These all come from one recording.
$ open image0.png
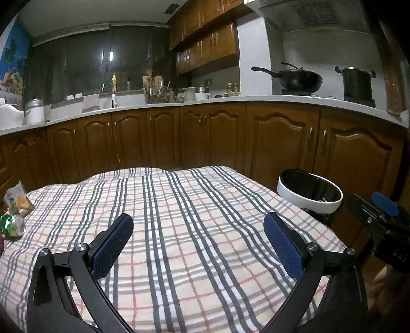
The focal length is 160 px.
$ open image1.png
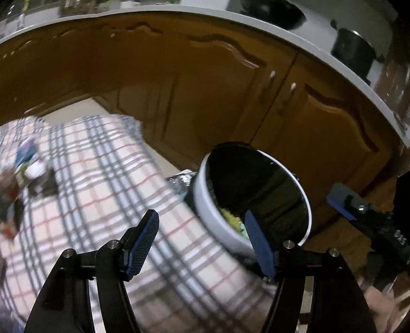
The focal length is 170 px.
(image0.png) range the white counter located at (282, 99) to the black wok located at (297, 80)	0.28 m
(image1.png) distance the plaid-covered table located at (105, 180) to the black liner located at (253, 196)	0.29 m
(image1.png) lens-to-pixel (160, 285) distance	0.13 m
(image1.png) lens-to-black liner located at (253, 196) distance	0.35 m
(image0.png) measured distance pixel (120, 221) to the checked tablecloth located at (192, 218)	0.23 m
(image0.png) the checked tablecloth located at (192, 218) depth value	0.30 m
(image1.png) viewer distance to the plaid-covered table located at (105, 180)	0.19 m
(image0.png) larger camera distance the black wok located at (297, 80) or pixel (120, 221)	the black wok located at (297, 80)
